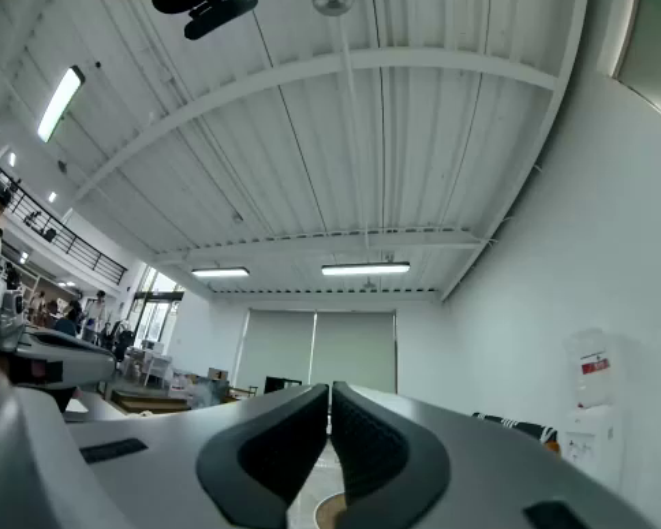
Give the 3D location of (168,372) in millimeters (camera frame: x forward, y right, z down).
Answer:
(3740, -3850, 2472)

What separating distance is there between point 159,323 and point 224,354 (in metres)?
3.335

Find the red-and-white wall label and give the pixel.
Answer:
(597,365)

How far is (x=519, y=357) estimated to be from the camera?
1540mm

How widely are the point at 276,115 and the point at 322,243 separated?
1.617 meters

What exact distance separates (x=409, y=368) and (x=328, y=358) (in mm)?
1648

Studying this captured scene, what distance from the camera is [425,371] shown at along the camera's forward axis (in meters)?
3.364

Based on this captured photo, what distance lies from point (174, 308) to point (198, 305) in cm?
146.8

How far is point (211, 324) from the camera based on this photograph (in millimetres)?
4793

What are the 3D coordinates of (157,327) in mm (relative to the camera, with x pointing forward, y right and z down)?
(5414, -5693, 1955)

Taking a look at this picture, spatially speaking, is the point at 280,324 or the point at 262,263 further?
the point at 280,324

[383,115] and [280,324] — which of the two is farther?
[280,324]

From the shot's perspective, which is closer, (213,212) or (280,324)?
(213,212)

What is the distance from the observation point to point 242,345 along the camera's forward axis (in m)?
4.527

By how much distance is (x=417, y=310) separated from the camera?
3974 mm

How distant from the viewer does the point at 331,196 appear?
2.221 meters

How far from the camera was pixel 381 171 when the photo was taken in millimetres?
1890

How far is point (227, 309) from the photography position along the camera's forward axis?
4913 millimetres
